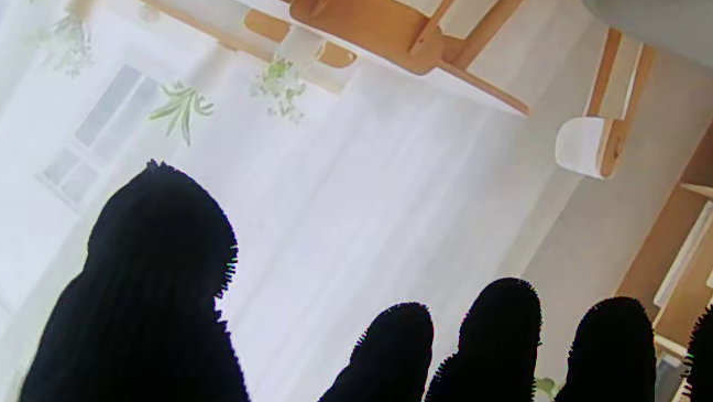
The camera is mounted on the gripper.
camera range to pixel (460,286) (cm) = 46.0
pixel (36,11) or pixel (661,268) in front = pixel (661,268)
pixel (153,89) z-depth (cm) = 64.7
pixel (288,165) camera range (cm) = 54.9
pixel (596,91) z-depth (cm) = 46.6
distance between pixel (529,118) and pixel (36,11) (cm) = 57.9
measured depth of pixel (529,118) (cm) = 47.9
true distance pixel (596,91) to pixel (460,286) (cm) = 19.1
